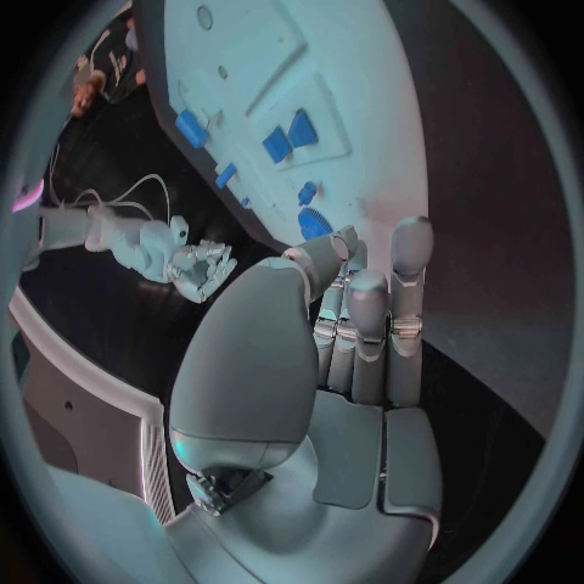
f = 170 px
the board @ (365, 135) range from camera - 8.6cm
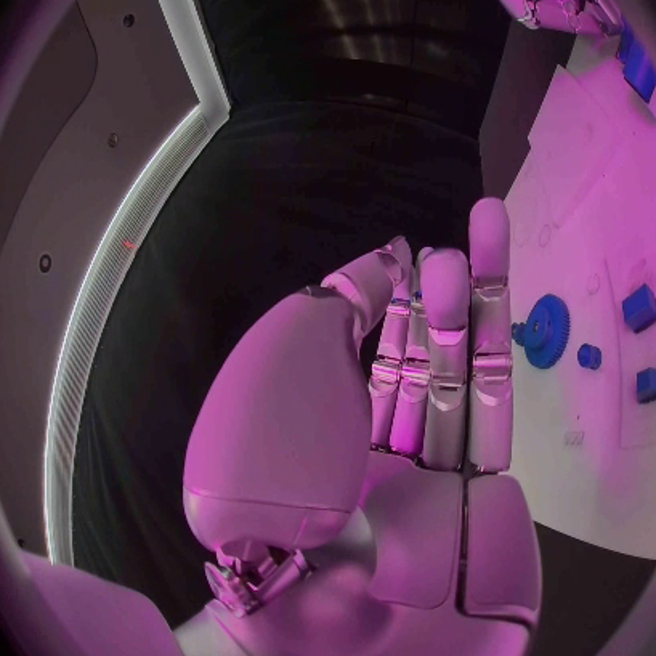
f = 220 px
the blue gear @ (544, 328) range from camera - 14.0cm
